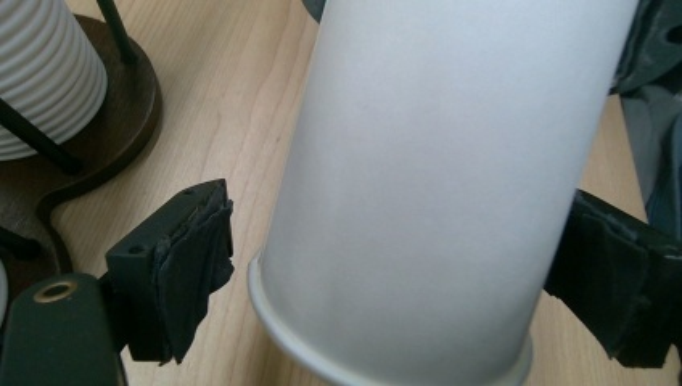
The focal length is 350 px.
Which one is more in the foreground, the point at <324, 269> or the point at <188, 131>?
Answer:
The point at <324, 269>.
Which one is more in the foreground, the point at <245, 356> or the point at <327, 277>?
Answer:
The point at <327, 277>.
Which one is more in the foreground, the point at <541, 58> or the point at <213, 245>?
Answer:
The point at <541, 58>.
how far away is the point at <649, 279> from the camera in this shot
Answer:
6.3 centimetres.
So how far is the point at <649, 279> from the point at <213, 245>?
Answer:
8.6 centimetres.
What distance separates the point at <327, 277> from the point at <324, 269>?
Answer:
0.2 centimetres.
Let me check the distance from the point at <541, 58> to the point at <245, 356>.
Answer:
14.5 centimetres.
